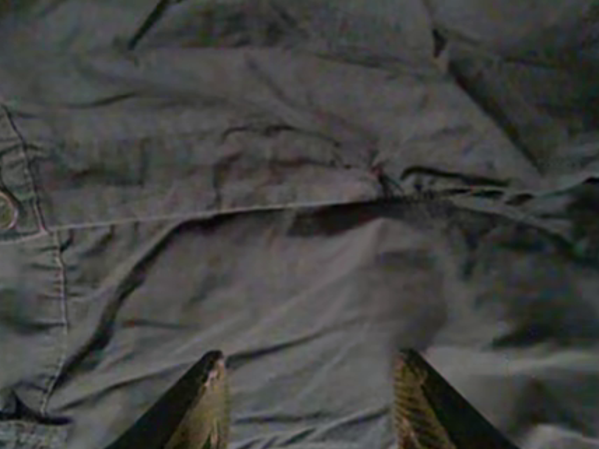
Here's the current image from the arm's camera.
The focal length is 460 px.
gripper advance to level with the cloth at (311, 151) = 12.9 centimeters.
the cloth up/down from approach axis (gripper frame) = Up: 0.6 centimeters.
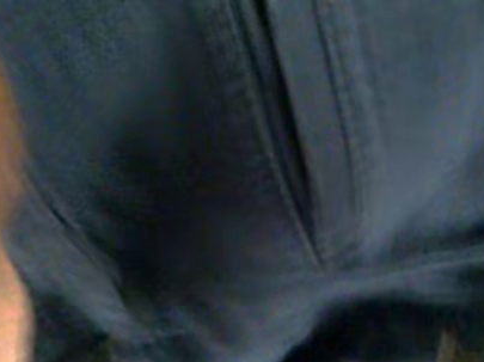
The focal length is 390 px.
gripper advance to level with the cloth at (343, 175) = 8.9 centimeters.
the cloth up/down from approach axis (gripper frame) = Up: 1.4 centimeters.
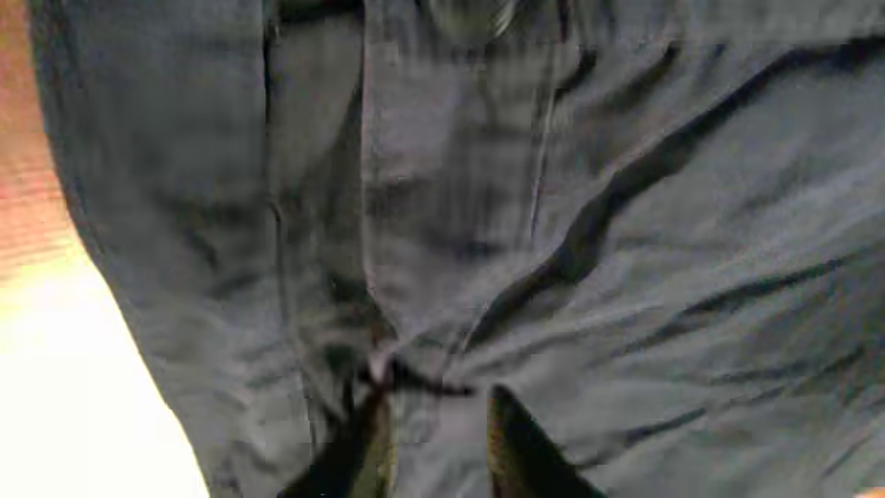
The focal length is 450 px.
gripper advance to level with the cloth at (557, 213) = 4.8 centimeters.
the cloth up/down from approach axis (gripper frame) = Up: 2.5 centimeters.
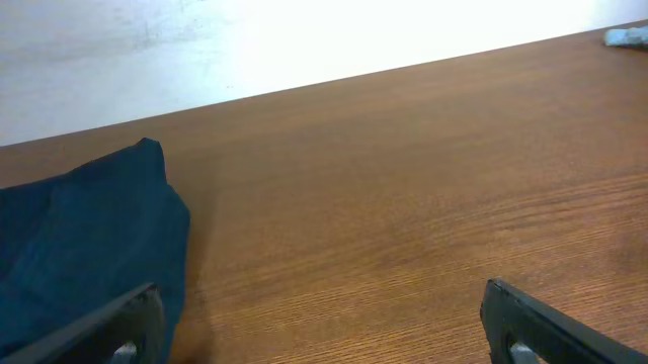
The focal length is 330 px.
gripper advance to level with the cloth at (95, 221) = 17.9 centimeters.
